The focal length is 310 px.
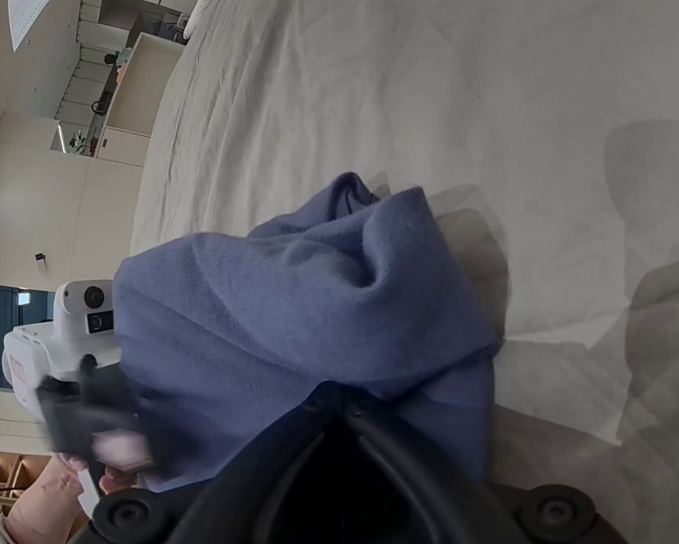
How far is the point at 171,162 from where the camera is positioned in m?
0.413

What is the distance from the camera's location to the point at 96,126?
4387mm

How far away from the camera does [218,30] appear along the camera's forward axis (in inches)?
13.40

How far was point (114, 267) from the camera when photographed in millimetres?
2814

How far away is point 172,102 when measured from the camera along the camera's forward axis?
0.607 m

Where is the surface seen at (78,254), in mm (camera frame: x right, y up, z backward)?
(-2774, 141, -2526)

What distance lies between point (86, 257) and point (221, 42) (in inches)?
135.45

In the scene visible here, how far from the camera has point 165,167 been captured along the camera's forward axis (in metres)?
0.454

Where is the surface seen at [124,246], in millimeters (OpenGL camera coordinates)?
(-2376, 256, -2889)

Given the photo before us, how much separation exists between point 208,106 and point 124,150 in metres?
3.682

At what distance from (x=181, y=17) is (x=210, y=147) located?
18.782 feet

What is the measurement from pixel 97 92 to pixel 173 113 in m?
6.732

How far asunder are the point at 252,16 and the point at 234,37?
44 mm

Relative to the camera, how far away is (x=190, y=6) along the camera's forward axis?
3263 millimetres

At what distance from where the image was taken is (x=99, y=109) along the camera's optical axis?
4.381 metres

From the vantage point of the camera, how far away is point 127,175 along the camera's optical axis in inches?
113.16

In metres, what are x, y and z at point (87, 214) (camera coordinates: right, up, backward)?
(-2.723, 0.579, -2.584)

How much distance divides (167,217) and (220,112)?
0.186 meters
